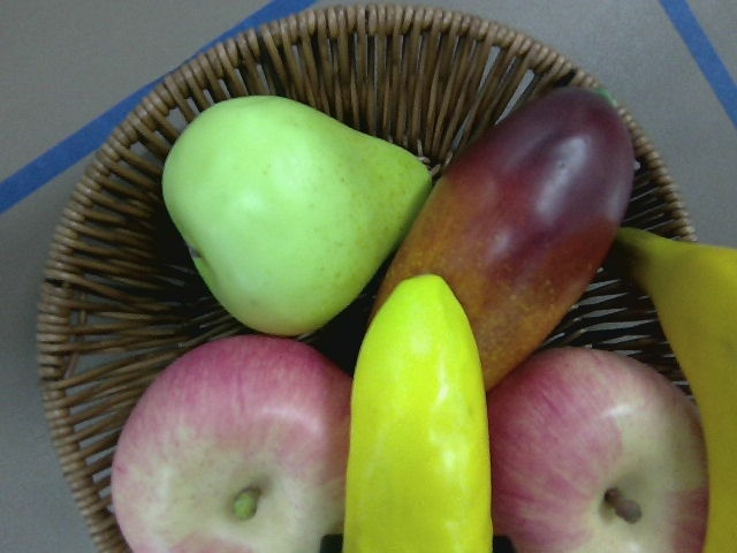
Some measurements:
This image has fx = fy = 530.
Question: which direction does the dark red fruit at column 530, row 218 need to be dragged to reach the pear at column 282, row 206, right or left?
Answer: Left

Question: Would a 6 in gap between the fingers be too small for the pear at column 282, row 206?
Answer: No

